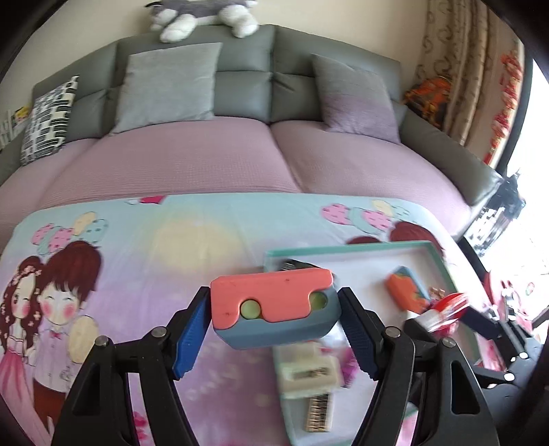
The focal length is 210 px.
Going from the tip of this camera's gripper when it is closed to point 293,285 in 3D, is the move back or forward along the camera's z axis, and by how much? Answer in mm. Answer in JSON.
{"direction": "back", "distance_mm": 20}

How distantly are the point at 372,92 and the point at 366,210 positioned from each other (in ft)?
2.30

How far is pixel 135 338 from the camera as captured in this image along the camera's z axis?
178 millimetres

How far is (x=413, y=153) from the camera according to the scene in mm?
757

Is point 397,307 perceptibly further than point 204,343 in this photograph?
Yes

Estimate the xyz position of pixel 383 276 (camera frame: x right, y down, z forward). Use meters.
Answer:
(0.160, 0.058, 0.274)

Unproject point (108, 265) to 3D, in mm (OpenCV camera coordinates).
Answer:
(-230, 40, 227)

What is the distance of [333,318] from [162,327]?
3.35 inches

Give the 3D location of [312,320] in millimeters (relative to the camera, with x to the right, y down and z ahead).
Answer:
(20, 44, 103)

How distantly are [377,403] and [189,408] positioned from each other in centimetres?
19.2

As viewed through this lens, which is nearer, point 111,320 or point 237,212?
point 111,320

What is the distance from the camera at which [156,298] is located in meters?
0.21

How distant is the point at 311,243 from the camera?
304mm

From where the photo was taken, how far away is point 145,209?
0.31 meters

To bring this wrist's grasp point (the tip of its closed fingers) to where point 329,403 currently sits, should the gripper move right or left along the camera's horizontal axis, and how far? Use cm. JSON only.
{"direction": "right", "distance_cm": 5.4}

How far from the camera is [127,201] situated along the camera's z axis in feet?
1.05

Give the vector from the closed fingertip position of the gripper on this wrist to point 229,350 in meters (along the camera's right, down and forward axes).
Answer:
(-0.045, 0.084, 0.063)

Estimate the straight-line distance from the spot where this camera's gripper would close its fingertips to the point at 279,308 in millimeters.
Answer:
27

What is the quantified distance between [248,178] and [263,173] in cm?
4.0

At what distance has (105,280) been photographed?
21.1cm

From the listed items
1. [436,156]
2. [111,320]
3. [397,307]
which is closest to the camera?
[111,320]

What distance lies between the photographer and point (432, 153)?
2.445 feet

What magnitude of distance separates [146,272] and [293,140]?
22.95 inches

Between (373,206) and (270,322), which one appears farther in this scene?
(373,206)

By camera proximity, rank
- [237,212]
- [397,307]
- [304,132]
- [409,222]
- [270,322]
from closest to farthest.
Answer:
[270,322], [397,307], [237,212], [409,222], [304,132]

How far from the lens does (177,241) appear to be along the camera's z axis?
0.28 m

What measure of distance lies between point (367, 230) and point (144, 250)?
1.155ft
